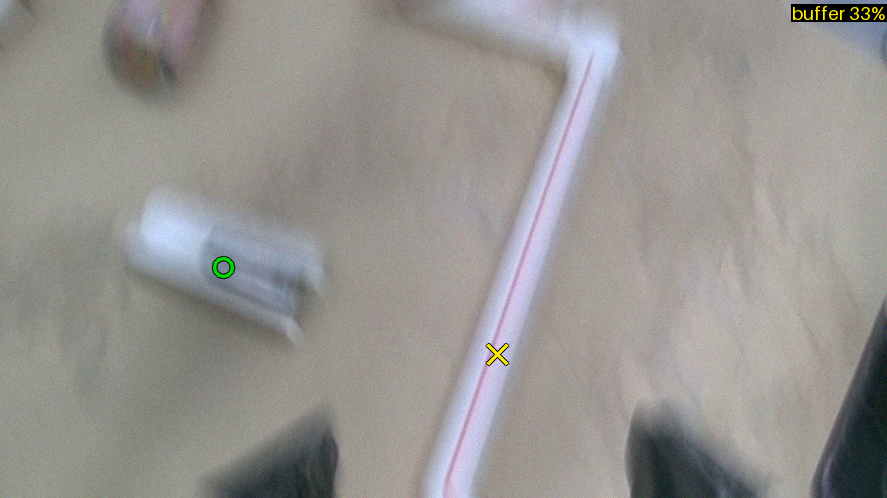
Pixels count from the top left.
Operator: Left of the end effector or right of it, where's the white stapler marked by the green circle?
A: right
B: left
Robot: B: left
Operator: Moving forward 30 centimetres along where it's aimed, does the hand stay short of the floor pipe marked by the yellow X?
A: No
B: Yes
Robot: A: No
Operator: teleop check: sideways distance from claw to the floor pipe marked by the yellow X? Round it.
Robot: 2 centimetres left
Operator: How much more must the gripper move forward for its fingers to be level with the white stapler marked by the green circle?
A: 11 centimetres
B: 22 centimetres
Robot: B: 22 centimetres
